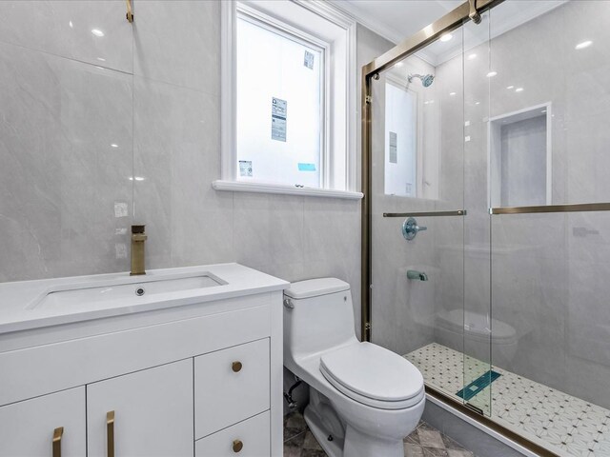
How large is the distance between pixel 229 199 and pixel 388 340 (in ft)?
4.82

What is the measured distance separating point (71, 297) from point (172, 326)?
45 centimetres

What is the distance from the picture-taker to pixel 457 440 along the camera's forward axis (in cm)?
143

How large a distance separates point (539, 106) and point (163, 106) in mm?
2156

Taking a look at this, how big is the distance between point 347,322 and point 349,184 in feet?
2.87

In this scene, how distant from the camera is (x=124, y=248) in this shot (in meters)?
1.17

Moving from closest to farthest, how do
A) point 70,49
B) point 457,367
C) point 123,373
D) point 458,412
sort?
1. point 123,373
2. point 70,49
3. point 458,412
4. point 457,367

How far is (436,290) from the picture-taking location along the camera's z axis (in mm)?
1968

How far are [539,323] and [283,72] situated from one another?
223 centimetres

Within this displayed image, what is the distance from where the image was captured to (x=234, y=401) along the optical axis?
0.92 m

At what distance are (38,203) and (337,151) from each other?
1536mm

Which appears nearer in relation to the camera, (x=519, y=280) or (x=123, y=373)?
(x=123, y=373)

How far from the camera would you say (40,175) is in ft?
3.37

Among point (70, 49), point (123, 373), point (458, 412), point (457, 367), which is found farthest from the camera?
point (457, 367)

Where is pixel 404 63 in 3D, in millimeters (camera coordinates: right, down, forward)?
(648, -1077, 1833)

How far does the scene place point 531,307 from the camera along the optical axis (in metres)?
1.77

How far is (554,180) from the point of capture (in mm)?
1682

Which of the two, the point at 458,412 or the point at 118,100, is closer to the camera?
the point at 118,100

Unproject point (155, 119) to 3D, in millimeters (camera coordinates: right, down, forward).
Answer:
(-655, -479, 1235)

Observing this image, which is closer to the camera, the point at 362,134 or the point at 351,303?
the point at 351,303

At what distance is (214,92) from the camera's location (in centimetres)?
137

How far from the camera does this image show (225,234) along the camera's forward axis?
4.57 ft

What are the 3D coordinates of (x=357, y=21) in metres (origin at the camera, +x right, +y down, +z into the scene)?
(0.36, -1.39, 1.89)
